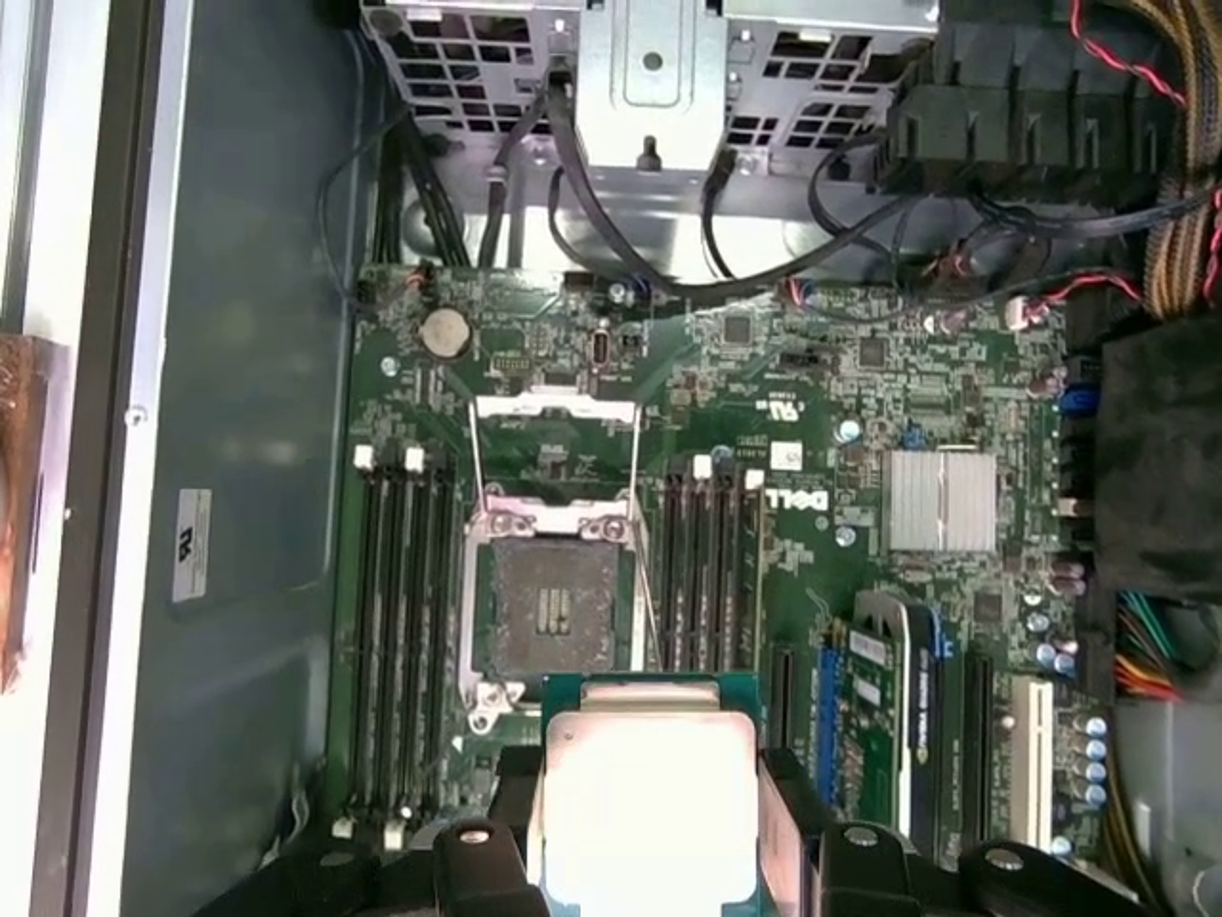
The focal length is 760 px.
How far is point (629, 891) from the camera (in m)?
0.149
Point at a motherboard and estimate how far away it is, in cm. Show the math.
Location: (795, 486)
Edge pixels: (340, 555), (1084, 586)
Span in pixels = √((1084 - 340)² + (586 - 555)²) = 745 px
Real span ≈ 30.7 cm
Distance from the camera = focal length · real span / span in pixels = 760 · 30.7 / 745 = 31.3 cm
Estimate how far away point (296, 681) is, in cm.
29.0
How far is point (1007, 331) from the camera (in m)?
0.325
